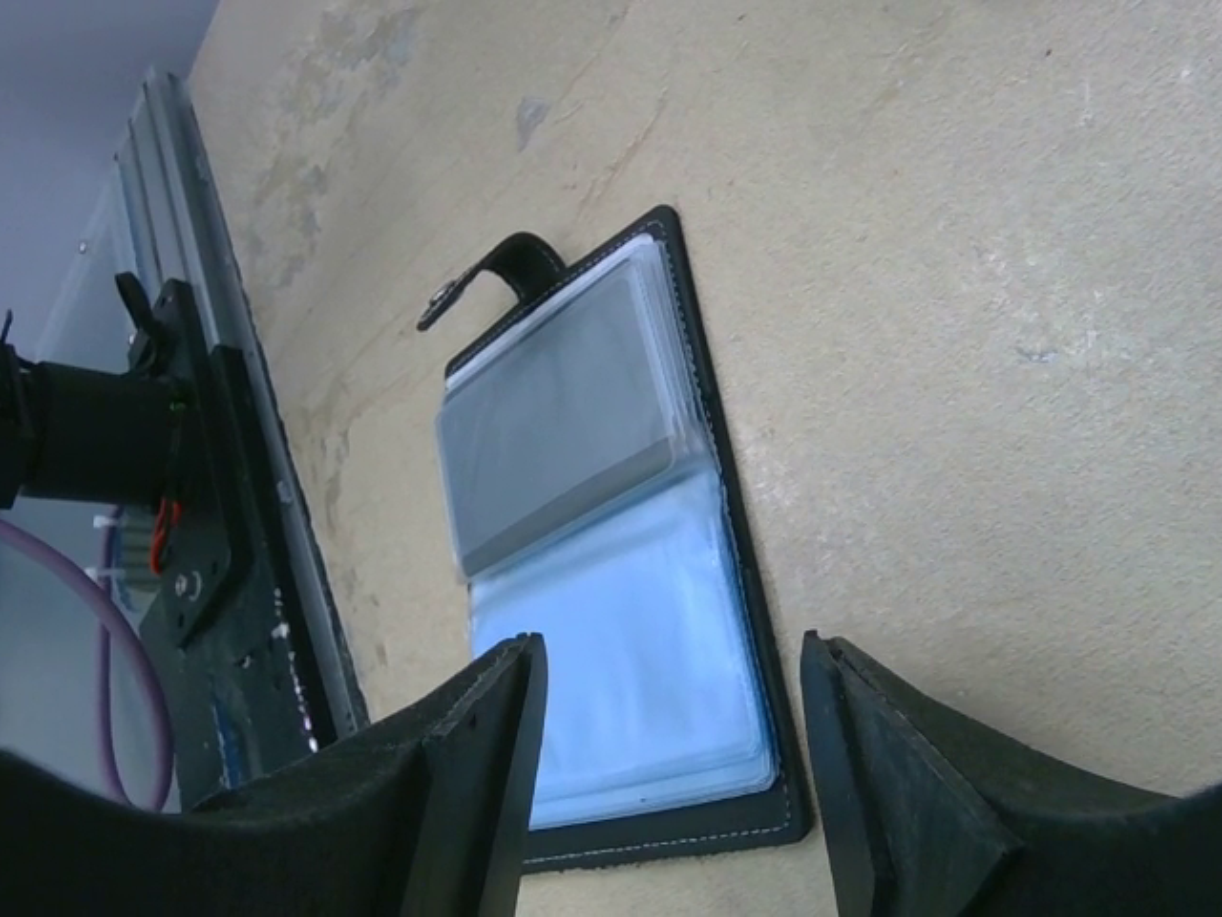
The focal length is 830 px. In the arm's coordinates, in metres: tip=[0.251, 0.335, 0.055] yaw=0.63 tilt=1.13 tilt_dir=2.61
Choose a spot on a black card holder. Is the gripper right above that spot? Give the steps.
Black card holder: pixel (762, 820)
Spot straight below the gripper: (803, 615)
Offset right in the image ≈ -0.008 m
Offset up in the image ≈ -0.044 m
Image right, in the arm's axes = (cos(yaw), sin(yaw)) = (cos(0.63), sin(0.63)) = (0.808, 0.589)
Image up, in the arm's axes = (-sin(yaw), cos(yaw)) = (-0.589, 0.808)
Move = offset right × image right + offset up × image up = -0.008 × (0.808, 0.589) + (-0.044) × (-0.589, 0.808) = (0.019, -0.040) m
Goal = tip + move = (0.251, 0.335) + (0.019, -0.040) = (0.270, 0.295) m
Distance to move = √(0.019² + (-0.040)²) = 0.044 m
Lined up (within 0.02 m)? 0.044 ≥ 0.02, so no
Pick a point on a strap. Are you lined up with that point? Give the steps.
Strap: pixel (520, 258)
Spot straight below the gripper: (803, 615)
Offset right in the image ≈ -0.089 m
Offset up in the image ≈ 0.103 m
Image right, in the arm's axes = (cos(yaw), sin(yaw)) = (cos(0.63), sin(0.63)) = (0.808, 0.589)
Image up, in the arm's axes = (-sin(yaw), cos(yaw)) = (-0.589, 0.808)
Move = offset right × image right + offset up × image up = -0.089 × (0.808, 0.589) + 0.103 × (-0.589, 0.808) = (-0.133, 0.031) m
Goal = tip + move = (0.251, 0.335) + (-0.133, 0.031) = (0.118, 0.366) m
Distance to move = √((-0.133)² + 0.031²) = 0.137 m
Lined up (within 0.02 m)? 0.137 ≥ 0.02, so no
